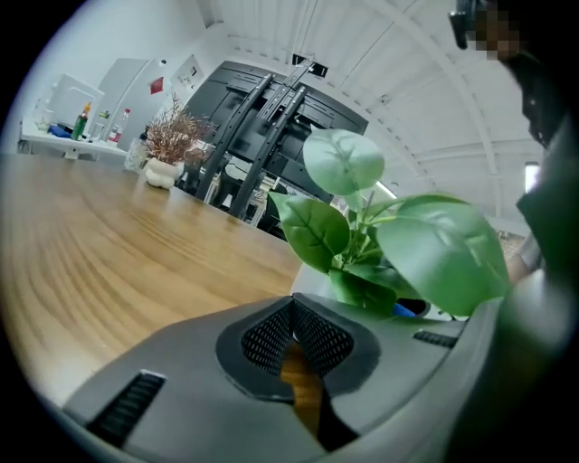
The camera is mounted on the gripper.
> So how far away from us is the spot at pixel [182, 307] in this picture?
approximately 9.8 centimetres
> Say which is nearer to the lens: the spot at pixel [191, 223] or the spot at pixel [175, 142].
the spot at pixel [191, 223]
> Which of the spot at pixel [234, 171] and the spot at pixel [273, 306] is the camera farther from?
the spot at pixel [234, 171]
